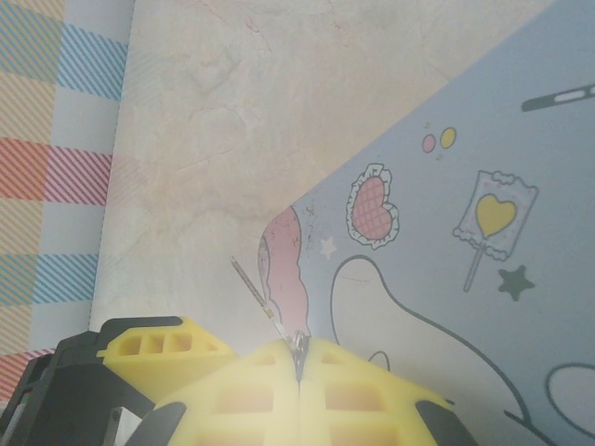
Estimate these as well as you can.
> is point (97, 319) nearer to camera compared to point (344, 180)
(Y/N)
N
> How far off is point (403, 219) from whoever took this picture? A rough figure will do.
8 cm
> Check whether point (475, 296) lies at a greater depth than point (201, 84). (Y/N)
N
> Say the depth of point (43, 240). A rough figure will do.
57 cm
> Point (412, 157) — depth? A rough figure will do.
8 cm
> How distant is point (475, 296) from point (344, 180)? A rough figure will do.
4 cm
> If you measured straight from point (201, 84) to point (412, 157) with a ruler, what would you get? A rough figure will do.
30 cm
